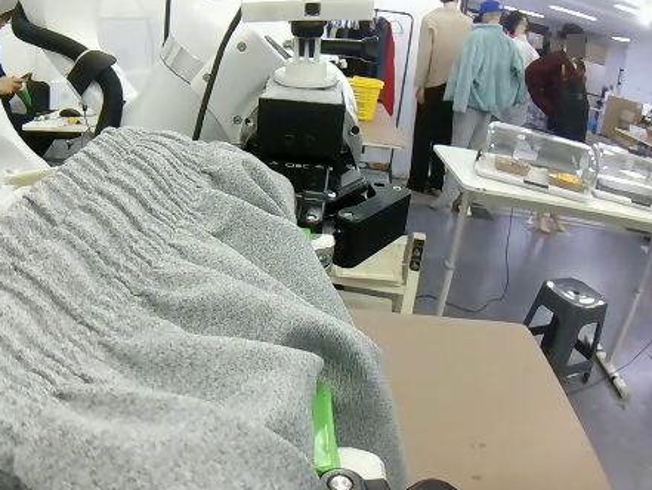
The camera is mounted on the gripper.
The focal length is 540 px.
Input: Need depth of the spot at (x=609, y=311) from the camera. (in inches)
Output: It's roughly 114.2 in from the lens.
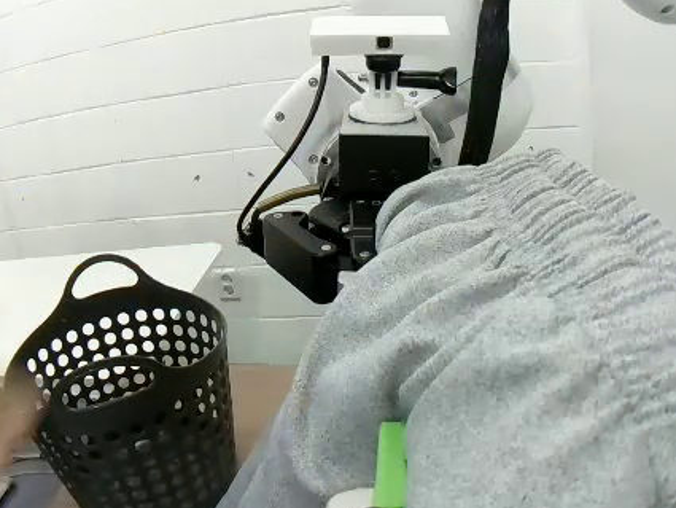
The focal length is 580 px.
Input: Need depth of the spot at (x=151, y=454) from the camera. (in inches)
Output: It's roughly 18.8 in from the lens.
